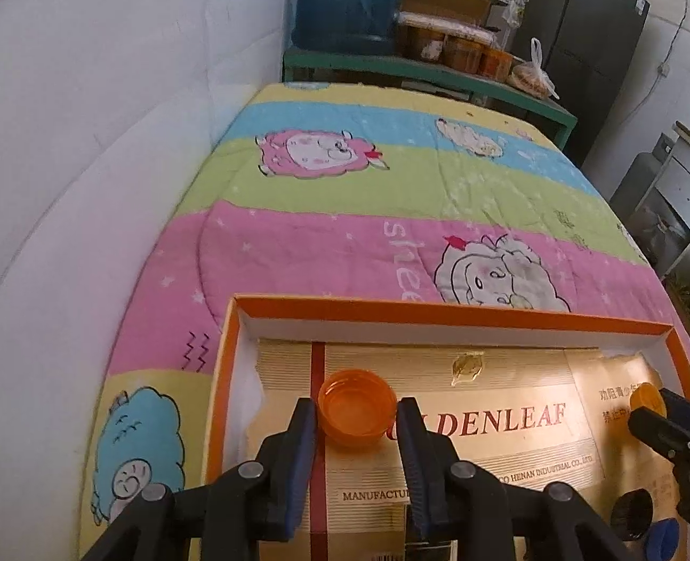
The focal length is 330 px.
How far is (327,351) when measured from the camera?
151mm

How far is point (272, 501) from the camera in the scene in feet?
0.212

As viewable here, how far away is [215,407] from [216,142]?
0.989 feet

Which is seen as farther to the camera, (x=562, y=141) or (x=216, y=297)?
(x=562, y=141)

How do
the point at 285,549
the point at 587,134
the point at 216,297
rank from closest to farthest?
the point at 285,549 → the point at 216,297 → the point at 587,134

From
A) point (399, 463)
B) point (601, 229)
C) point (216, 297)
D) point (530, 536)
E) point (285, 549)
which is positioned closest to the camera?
point (530, 536)

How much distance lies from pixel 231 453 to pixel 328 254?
0.421 feet

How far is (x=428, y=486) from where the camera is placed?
67 millimetres

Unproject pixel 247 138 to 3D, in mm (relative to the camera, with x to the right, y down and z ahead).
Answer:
(-101, -149, 307)

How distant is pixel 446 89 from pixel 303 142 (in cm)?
64.6

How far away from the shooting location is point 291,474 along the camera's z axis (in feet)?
0.240

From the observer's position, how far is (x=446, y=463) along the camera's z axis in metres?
0.075

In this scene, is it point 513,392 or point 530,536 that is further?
point 513,392

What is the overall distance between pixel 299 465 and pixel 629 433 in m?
0.197

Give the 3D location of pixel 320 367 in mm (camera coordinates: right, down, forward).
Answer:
(-12, 39, 146)

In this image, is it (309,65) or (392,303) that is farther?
(309,65)

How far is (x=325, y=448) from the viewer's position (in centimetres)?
12.0

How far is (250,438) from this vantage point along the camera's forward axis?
0.120m

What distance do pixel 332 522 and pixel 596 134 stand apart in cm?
236.0

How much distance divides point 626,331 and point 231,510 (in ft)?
0.776

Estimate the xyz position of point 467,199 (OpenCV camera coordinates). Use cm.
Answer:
(10.5, -7.3, 26.4)

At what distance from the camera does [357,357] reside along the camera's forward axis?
0.494ft

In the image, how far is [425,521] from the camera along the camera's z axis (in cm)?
6.0
